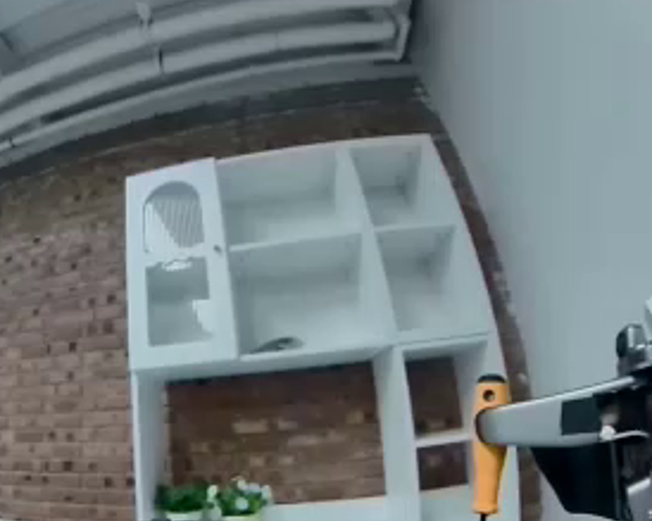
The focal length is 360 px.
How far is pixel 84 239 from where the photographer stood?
129.2 centimetres

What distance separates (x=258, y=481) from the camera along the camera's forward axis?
1.025 m

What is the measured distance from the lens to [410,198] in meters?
1.450

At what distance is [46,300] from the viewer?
1149 millimetres

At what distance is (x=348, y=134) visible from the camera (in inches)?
65.73

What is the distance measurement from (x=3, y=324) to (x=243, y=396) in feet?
3.551

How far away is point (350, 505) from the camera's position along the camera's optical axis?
3.157 ft

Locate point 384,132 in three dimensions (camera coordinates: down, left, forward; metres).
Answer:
(-0.560, -0.271, 1.703)

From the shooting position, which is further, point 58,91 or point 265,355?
point 58,91

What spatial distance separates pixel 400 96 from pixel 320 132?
47.6 cm

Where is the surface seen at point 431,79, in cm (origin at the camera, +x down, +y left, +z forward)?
(-83.9, -53.1, 178.6)

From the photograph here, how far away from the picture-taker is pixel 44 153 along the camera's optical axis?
148.1 cm

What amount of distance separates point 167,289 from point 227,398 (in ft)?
1.467

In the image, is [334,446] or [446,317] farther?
[446,317]

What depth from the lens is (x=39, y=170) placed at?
1.432m

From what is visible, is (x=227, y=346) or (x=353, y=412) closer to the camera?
(x=227, y=346)

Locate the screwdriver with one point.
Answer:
(486, 479)

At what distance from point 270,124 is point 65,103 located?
36.09 inches
